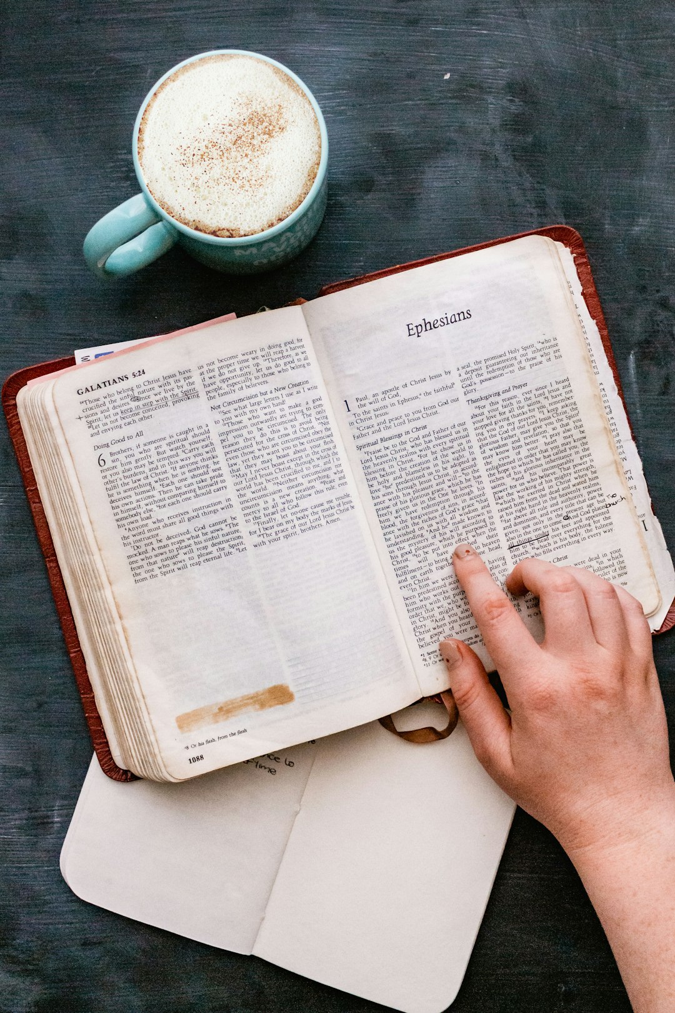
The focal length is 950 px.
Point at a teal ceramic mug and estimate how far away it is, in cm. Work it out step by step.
Position in the image: (163, 230)
Opposite edges: (84, 254), (325, 177)
Apparent size = √((325 − 84)² + (254 − 177)²) = 253 px
Physical size ≈ 11.9 cm
Depth = focal length × physical size / apparent size = 950 × 11.9 / 253 = 44.7 cm
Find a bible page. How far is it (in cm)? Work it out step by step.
Position in the image: (235, 543)
Opposite edges: (170, 341), (295, 741)
Apparent size = √((295 − 170)² + (741 − 341)²) = 419 px
Physical size ≈ 21.6 cm
Depth = focal length × physical size / apparent size = 950 × 21.6 / 419 = 49.0 cm
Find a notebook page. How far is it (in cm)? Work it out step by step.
Position in the image: (186, 846)
Opposite edges: (63, 874), (292, 821)
Apparent size = √((292 − 63)² + (874 − 821)²) = 235 px
Physical size ≈ 12.6 cm
Depth = focal length × physical size / apparent size = 950 × 12.6 / 235 = 50.9 cm
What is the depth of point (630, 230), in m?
0.517
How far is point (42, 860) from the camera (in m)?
0.518
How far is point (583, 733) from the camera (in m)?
0.465
